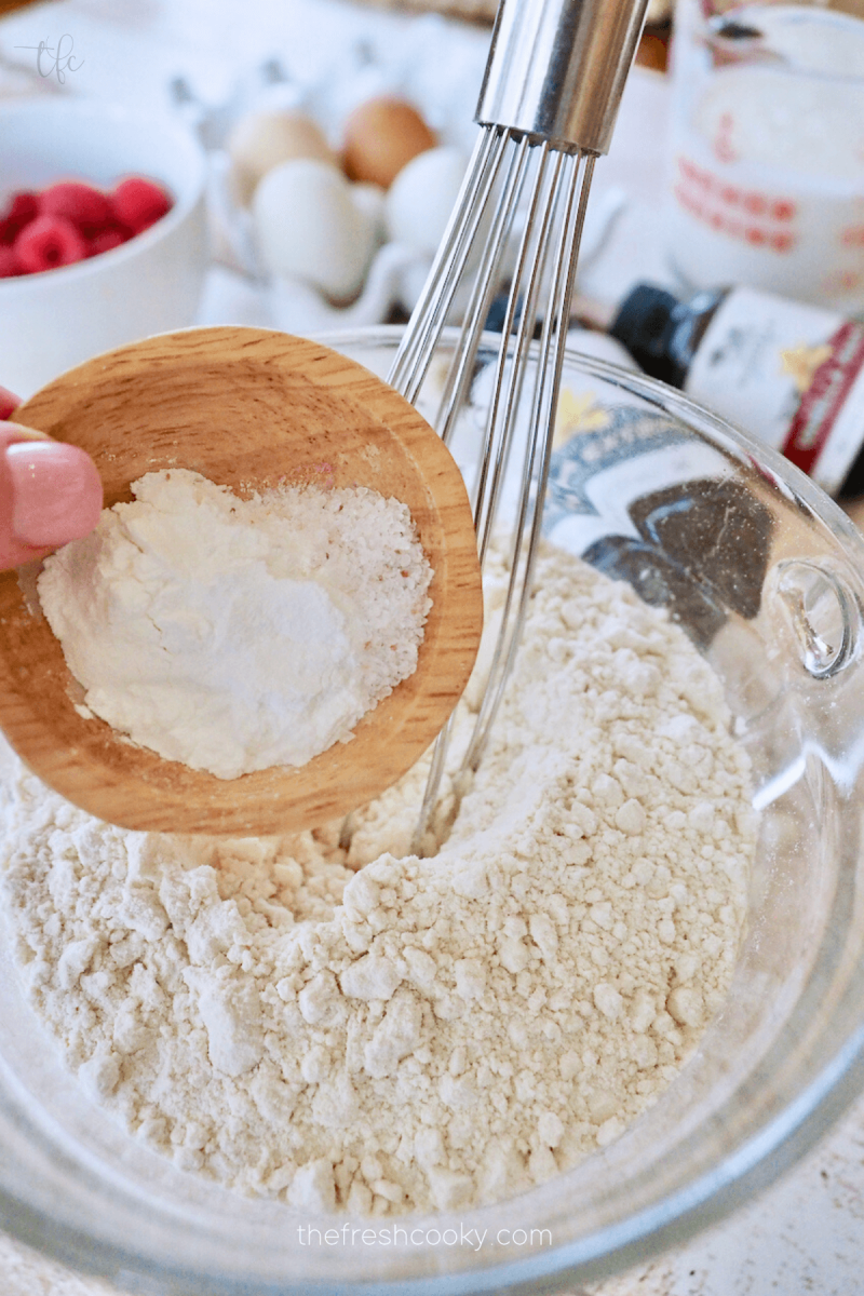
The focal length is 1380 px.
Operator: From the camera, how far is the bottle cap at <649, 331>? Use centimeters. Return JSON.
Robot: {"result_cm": 46}
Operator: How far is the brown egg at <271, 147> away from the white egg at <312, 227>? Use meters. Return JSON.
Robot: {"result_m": 0.05}
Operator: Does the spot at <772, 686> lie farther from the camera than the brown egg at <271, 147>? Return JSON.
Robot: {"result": false}
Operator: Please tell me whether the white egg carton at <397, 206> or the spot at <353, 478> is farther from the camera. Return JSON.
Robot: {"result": "white egg carton at <397, 206>"}
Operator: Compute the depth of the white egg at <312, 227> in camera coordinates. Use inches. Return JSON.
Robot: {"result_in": 19}
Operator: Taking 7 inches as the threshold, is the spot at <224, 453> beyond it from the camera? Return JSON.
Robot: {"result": true}
